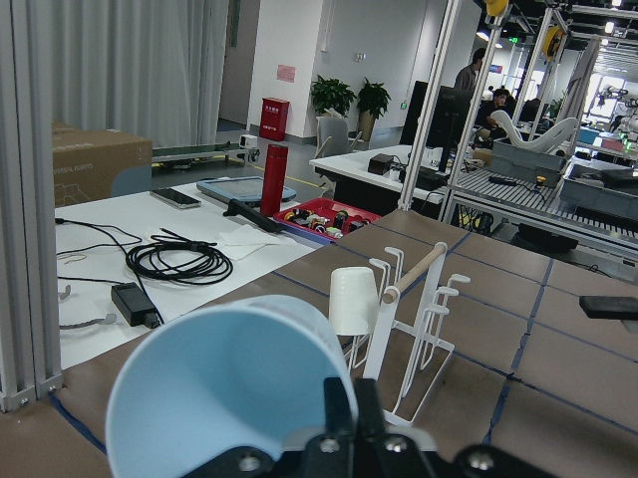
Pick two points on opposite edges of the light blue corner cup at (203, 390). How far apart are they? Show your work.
Physical span ≈ 8.0 cm
Endpoints: (108, 410), (344, 362)
Apparent span = sqrt((344 - 108)^2 + (410 - 362)^2) = 241 px
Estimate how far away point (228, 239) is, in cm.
122.9
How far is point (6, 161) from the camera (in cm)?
41.1
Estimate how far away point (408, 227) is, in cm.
135.1
